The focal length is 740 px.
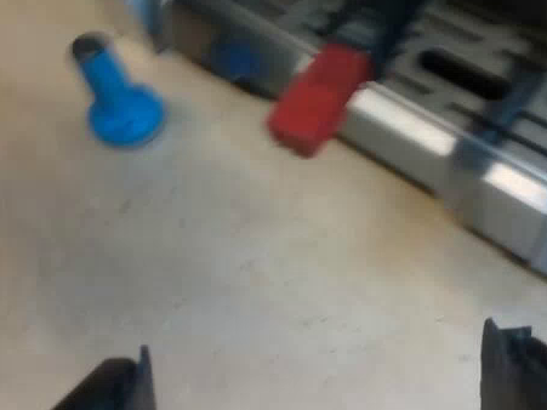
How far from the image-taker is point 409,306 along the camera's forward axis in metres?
0.403

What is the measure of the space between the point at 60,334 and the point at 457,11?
0.300 metres

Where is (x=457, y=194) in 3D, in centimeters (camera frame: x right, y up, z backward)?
(10.0, 0.6, -40.2)

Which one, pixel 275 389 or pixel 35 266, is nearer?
pixel 275 389

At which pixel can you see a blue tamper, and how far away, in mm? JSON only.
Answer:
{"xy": [119, 98], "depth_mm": 483}

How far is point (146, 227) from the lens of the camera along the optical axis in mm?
461

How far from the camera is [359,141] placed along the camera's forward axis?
0.442 m

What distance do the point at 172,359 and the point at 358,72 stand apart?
19.4 cm

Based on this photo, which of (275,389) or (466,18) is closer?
(275,389)

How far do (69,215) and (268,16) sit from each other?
177mm

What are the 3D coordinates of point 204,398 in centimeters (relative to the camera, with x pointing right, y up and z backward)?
(-3.7, -10.3, -39.0)

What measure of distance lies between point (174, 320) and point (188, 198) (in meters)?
0.086

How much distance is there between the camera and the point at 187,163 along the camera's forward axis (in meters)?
0.487

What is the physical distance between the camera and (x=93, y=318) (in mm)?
429

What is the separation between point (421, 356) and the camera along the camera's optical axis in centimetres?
38.5

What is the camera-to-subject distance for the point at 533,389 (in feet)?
0.324

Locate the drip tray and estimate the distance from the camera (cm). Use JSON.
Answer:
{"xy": [483, 129], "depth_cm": 39.4}

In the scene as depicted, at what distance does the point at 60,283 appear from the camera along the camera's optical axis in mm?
447

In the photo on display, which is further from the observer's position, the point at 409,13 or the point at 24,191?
the point at 24,191
